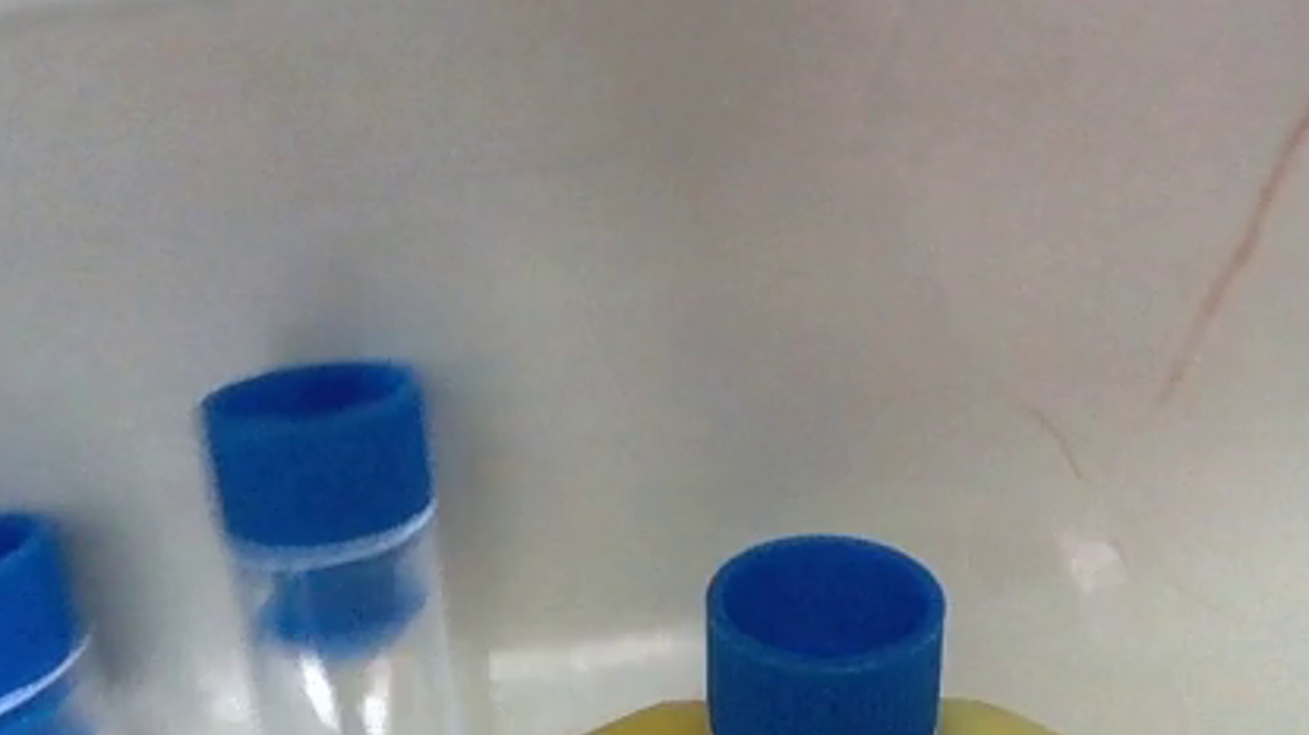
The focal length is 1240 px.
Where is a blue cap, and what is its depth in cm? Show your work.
Location: (821, 623)
Edge pixels: (708, 667), (938, 667)
Size in the image = 938 - 708 = 230 px
Real size ≈ 1.4 cm
Distance = focal length · real size / size in the image = 1240 · 1.4 / 230 = 7.5 cm
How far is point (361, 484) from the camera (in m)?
0.09
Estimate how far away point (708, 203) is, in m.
0.10
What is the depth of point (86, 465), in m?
0.10
